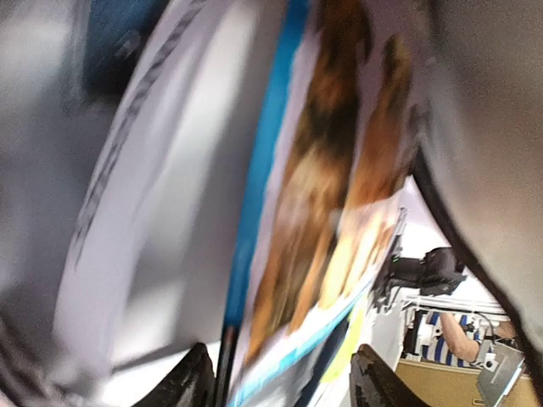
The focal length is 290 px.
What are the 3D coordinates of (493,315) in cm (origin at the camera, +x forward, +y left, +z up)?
(61.7, -61.0, -29.4)

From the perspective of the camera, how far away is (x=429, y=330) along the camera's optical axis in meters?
1.22

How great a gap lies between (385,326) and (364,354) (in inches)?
22.75

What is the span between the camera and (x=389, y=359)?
690mm

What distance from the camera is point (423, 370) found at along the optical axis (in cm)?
260.0

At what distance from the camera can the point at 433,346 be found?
124.2cm

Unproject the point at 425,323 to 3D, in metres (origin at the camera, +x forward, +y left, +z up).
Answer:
(1.237, -0.741, -0.561)

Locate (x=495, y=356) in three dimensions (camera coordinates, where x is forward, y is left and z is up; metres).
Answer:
(0.663, -0.704, -0.470)

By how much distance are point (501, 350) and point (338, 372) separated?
749 millimetres

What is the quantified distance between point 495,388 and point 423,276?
21.52 inches

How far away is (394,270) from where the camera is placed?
52.3cm

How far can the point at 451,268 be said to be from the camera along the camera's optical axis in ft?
1.46

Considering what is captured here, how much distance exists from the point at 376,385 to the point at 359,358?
0.02m

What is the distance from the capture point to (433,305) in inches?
28.65

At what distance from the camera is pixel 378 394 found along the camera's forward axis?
0.07 meters

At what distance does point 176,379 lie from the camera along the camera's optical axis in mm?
67
